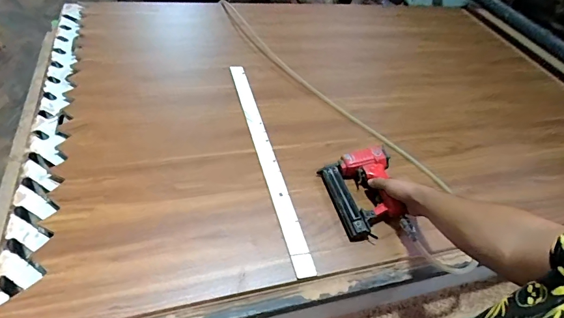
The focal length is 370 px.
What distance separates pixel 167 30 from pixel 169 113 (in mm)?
395

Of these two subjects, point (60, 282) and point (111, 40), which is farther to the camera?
point (111, 40)

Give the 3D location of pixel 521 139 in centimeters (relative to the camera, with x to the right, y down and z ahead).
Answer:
(70.2, -5.6, 107.1)

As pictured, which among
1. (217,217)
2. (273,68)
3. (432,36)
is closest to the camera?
(217,217)

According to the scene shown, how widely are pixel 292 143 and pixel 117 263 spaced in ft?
1.61

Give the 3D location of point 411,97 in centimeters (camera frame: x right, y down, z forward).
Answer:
(42.6, -20.2, 119.8)

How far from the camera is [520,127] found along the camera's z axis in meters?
1.09

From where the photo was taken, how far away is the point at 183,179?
32.98 inches

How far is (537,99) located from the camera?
3.926 feet

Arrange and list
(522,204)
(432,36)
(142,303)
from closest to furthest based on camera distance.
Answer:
(142,303), (522,204), (432,36)

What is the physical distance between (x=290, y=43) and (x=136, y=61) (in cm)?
58.1

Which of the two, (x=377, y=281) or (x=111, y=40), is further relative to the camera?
(x=111, y=40)

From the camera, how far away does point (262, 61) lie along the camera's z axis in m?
1.21

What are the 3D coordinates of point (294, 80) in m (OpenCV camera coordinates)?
(0.038, -0.248, 1.155)

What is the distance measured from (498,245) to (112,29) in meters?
1.26

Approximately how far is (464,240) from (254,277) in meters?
0.37

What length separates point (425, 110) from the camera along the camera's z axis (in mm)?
1122

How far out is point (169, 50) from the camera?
118.9cm

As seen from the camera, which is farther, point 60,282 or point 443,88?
point 443,88

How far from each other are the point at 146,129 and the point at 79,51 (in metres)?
0.44

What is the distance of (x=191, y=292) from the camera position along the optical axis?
66.2cm

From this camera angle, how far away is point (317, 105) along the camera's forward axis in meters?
1.06

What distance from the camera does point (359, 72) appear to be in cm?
129.0
